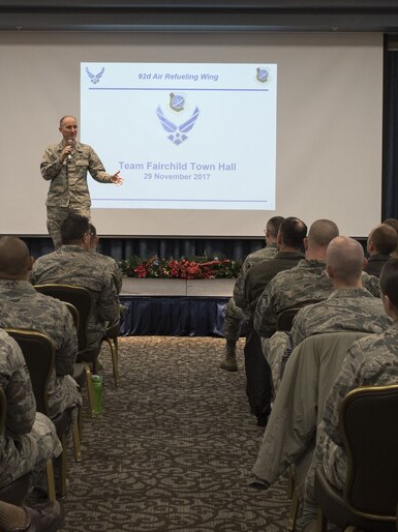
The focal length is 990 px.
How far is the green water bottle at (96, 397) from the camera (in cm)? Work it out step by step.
Edge pixels: (96, 374), (97, 415)
Physical size ≈ 26.3 cm
Size in pixels = √((97 − 96)² + (415 − 374)²) = 41 px
Distance = focal length × physical size ÷ size in pixels = 990 × 26.3 ÷ 41 = 635.0 cm
